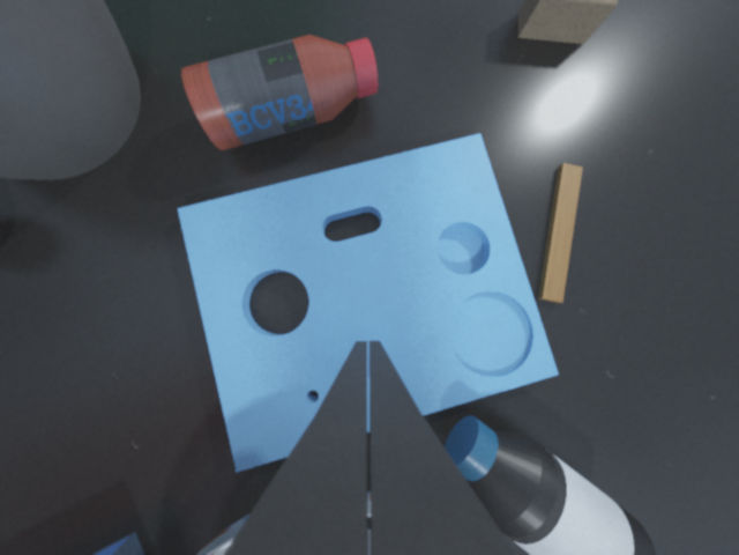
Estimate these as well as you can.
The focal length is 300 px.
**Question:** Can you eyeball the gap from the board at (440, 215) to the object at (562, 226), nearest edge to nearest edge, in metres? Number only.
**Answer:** 0.010

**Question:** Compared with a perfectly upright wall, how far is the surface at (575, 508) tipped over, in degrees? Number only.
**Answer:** 64

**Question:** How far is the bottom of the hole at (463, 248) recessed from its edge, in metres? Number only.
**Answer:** 0.010

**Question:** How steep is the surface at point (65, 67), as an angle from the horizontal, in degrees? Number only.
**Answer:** 82

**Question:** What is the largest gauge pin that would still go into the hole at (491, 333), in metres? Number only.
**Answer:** 0.054

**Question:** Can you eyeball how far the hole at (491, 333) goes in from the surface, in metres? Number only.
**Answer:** 0.004

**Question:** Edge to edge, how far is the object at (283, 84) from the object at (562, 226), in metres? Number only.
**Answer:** 0.140

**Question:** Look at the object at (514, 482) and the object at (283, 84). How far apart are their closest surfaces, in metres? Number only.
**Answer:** 0.206

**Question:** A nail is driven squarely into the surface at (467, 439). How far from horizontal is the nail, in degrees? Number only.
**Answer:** 0

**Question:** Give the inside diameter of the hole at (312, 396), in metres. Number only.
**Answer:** 0.008

